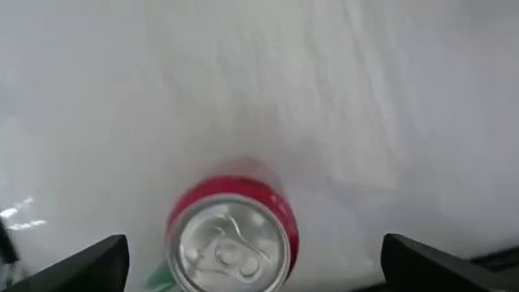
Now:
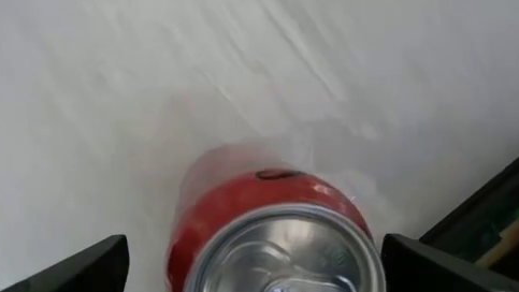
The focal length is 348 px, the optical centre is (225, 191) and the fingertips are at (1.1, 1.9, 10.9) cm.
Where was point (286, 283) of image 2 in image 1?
[230, 242]
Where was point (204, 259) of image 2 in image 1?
[192, 210]
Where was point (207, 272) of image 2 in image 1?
[191, 218]
